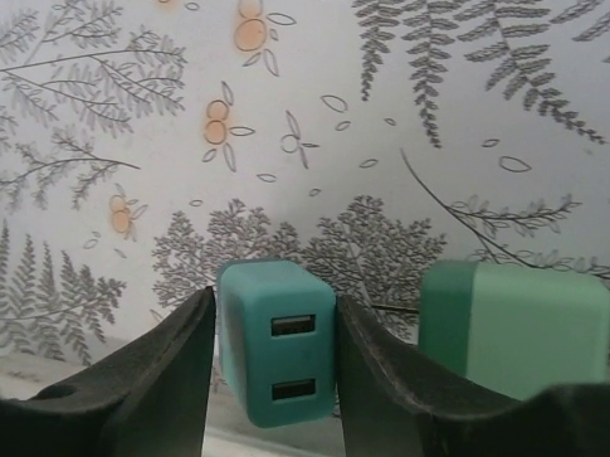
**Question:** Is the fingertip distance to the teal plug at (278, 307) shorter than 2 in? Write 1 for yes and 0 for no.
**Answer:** 1

